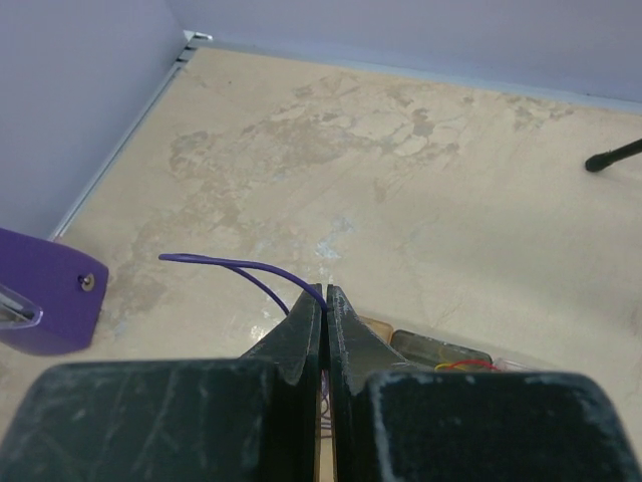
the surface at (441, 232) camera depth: 44cm.
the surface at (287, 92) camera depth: 57cm.
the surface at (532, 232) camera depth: 42cm.
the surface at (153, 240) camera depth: 49cm.
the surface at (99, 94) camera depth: 58cm.
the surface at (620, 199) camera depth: 42cm.
